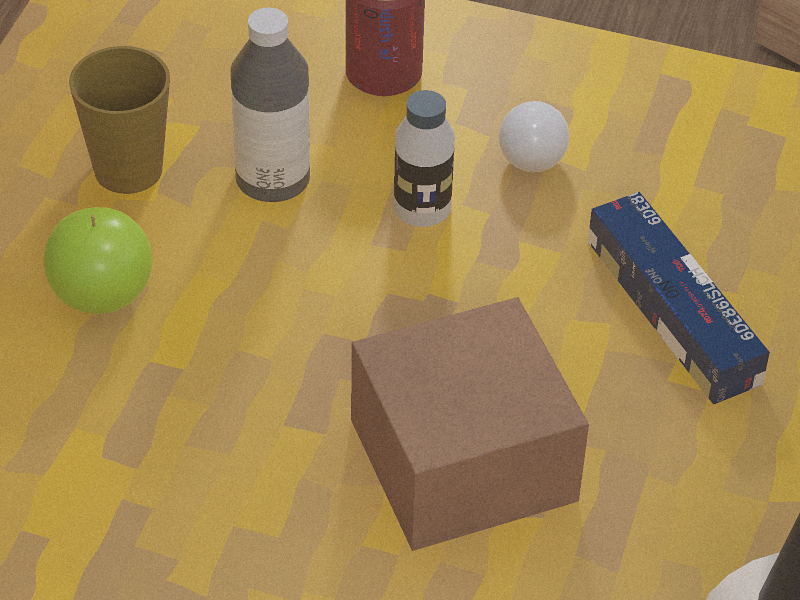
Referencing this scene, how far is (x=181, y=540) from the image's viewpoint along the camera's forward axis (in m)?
1.541

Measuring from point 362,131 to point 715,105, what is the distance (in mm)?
297

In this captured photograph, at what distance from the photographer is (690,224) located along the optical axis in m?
1.757

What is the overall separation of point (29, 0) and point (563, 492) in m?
0.696

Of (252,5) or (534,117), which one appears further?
(252,5)

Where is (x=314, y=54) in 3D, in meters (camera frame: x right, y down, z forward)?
(-0.073, -0.209, 1.884)

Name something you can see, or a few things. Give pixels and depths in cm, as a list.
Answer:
- bottle (424,161): 169.7 cm
- cup (128,133): 170.8 cm

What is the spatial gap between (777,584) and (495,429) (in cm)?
29.5

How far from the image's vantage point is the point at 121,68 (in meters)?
1.750

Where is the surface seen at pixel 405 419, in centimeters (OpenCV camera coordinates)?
(0.4, 8.1, 150.4)

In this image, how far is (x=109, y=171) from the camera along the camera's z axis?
1748 millimetres

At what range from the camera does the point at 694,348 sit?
5.346ft

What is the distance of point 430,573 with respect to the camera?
152.6 centimetres

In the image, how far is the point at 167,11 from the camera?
191.8 cm

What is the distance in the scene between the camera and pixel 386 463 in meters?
1.544

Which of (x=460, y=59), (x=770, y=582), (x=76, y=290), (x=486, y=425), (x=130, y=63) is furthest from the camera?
(x=460, y=59)

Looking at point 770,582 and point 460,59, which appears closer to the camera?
point 770,582

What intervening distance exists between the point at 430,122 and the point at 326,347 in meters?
0.188
